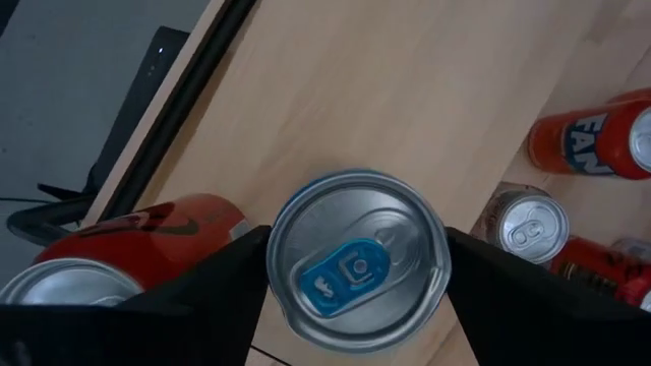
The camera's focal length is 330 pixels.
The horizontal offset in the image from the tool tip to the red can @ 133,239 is 7.8 centimetres to the left.
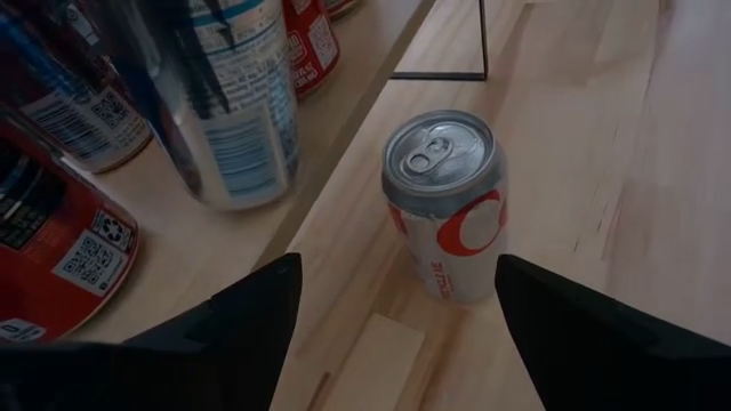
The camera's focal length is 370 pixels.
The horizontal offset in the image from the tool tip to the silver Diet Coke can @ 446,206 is 2.5 centimetres to the right.
